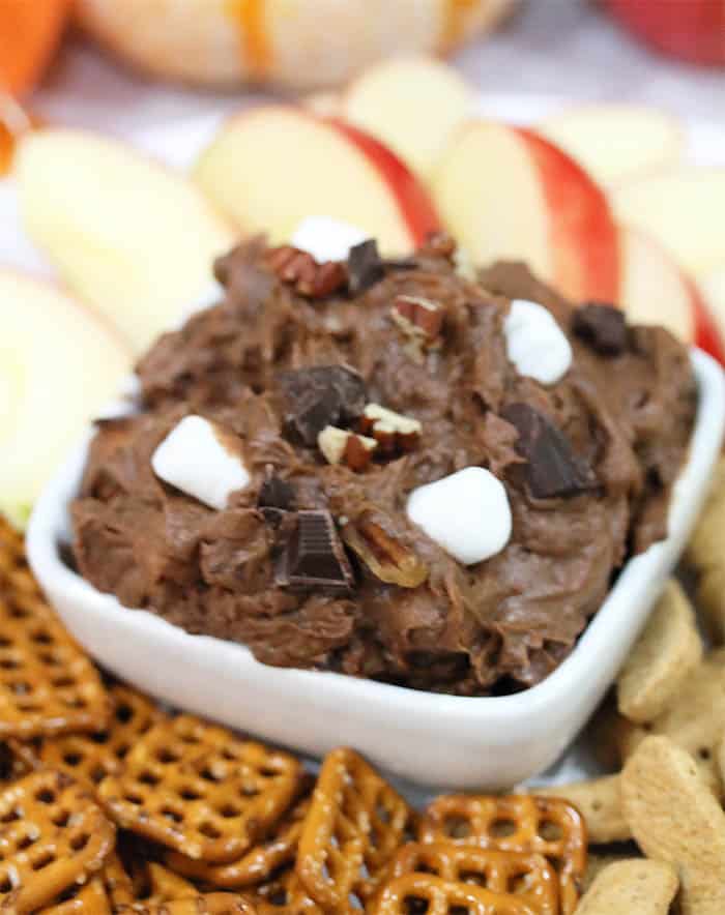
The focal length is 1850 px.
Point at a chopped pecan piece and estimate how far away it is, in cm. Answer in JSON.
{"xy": [384, 554], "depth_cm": 24.7}
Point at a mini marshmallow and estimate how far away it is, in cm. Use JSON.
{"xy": [464, 513], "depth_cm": 24.7}
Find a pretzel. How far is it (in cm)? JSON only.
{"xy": [200, 790], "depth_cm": 26.6}
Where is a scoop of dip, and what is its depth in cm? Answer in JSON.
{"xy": [388, 465], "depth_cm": 25.5}
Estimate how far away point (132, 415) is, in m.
0.286
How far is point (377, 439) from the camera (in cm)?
25.7
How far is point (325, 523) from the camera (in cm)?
24.7
